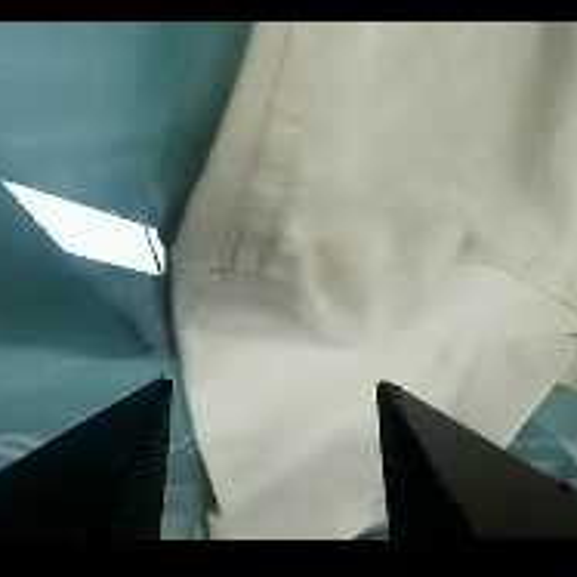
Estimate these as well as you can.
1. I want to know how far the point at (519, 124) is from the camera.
198 mm
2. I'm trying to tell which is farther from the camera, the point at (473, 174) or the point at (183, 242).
the point at (473, 174)
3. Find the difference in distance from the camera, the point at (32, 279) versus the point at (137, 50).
24 mm
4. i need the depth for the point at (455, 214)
207 mm
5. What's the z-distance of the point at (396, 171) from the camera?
184 mm
